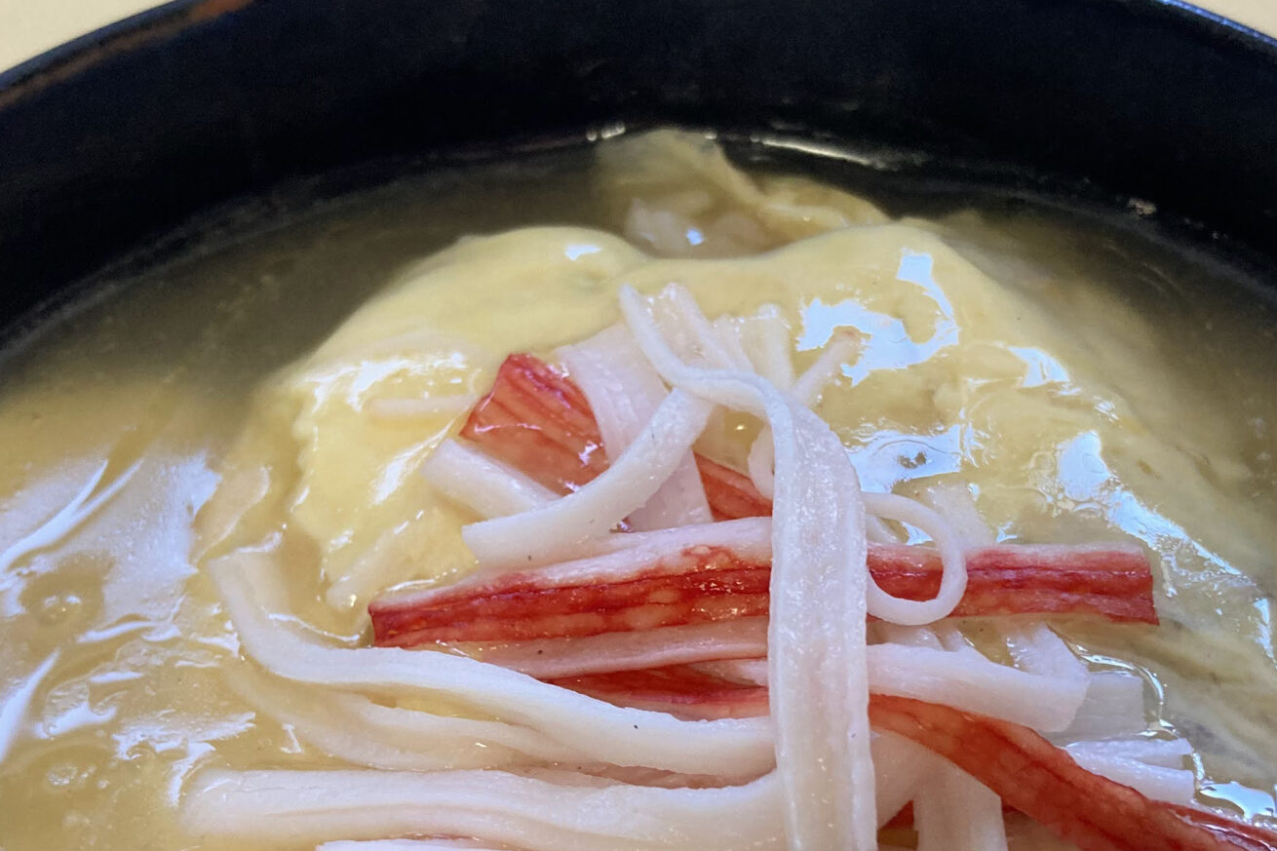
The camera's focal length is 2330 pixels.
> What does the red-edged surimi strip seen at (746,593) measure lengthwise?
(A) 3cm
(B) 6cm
B
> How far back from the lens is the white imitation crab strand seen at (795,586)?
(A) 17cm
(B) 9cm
A
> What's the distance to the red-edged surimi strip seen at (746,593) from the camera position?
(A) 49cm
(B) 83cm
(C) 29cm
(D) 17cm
D
